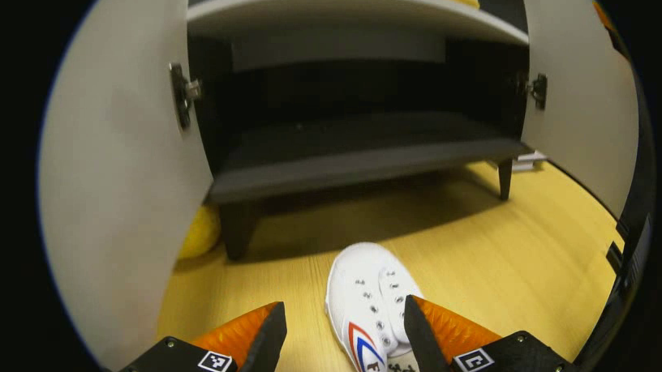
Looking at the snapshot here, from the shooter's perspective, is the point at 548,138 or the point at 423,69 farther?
the point at 423,69

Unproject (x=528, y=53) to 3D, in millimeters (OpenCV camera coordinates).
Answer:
(313, -241, 269)

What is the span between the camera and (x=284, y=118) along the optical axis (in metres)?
0.49

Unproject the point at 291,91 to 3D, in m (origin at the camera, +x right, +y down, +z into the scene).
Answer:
(-0.077, -0.205, 0.459)

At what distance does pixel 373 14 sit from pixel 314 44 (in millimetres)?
168

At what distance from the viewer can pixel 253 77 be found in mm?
422

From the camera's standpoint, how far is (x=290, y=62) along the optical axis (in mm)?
424

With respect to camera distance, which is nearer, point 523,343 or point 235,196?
point 523,343

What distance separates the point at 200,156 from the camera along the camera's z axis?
24.8cm

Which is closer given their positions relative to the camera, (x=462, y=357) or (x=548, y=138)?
(x=462, y=357)

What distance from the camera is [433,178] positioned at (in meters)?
0.48

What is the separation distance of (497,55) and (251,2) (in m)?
0.42

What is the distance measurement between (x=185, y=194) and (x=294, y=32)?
1.220ft

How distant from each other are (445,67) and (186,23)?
21.49 inches

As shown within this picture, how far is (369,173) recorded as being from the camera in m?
0.28

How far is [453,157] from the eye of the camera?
0.952 feet

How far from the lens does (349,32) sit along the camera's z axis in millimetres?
411
